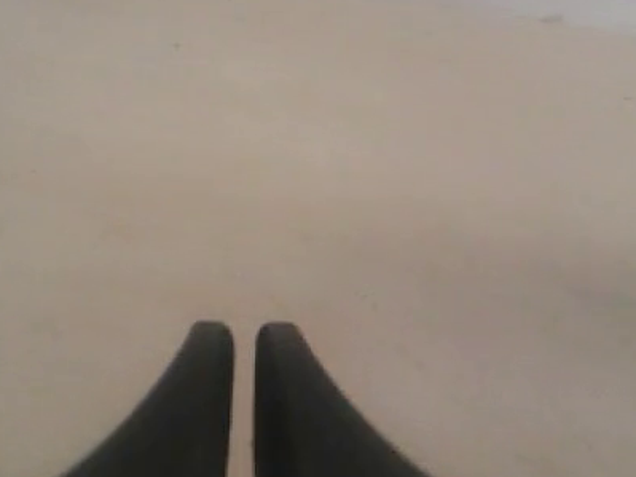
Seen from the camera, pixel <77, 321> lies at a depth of 33.6 cm.
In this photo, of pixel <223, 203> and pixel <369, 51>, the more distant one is pixel <369, 51>.
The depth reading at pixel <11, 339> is 32.2 cm.
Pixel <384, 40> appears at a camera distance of 61.2 cm.
